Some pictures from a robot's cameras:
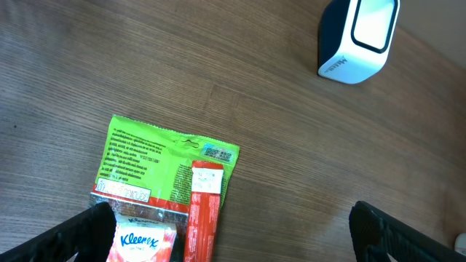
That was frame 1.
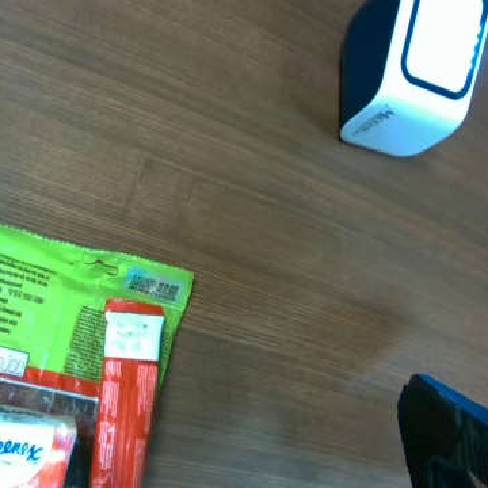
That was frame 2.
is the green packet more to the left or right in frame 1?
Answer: left
